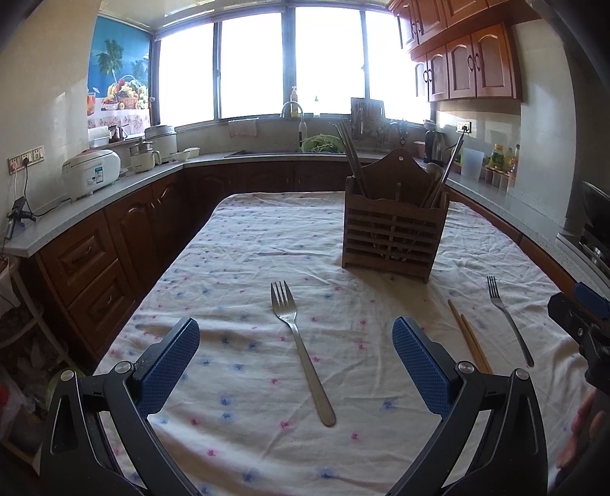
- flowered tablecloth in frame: Yes.
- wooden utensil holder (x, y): <395, 237>
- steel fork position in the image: <301, 349>
